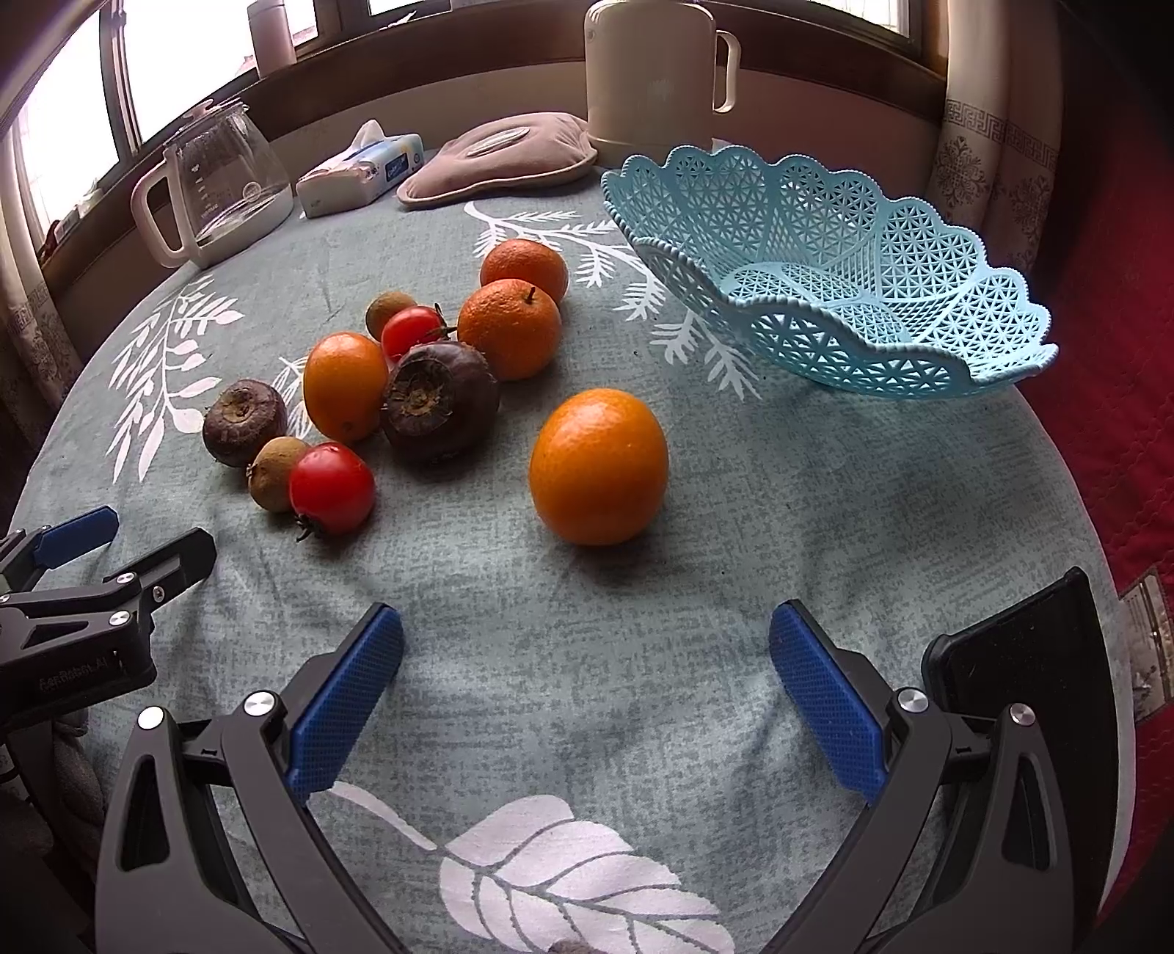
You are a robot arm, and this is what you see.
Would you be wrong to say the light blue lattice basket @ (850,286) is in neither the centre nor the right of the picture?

yes

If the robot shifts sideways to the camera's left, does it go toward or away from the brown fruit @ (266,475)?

toward

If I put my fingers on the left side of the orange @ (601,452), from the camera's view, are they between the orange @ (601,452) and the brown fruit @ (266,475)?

yes

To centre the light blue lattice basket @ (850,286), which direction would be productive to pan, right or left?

right

